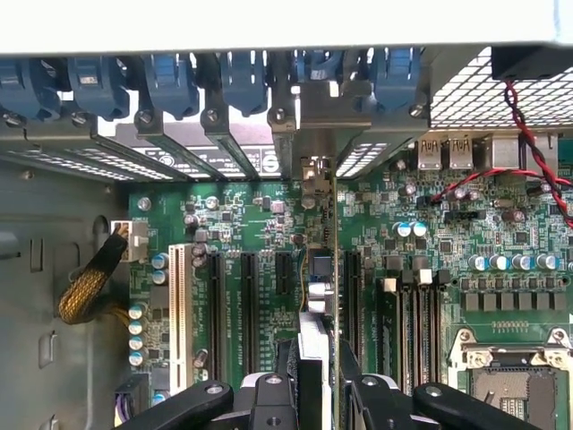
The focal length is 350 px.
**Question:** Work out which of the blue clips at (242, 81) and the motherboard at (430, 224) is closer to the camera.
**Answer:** The blue clips

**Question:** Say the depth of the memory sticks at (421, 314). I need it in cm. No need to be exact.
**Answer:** 21 cm

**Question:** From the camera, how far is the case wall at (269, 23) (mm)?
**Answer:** 64 mm

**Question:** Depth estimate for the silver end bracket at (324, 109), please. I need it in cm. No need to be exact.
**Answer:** 11 cm

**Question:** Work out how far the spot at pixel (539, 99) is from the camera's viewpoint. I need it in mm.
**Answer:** 138 mm

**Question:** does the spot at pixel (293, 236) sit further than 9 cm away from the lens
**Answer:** Yes

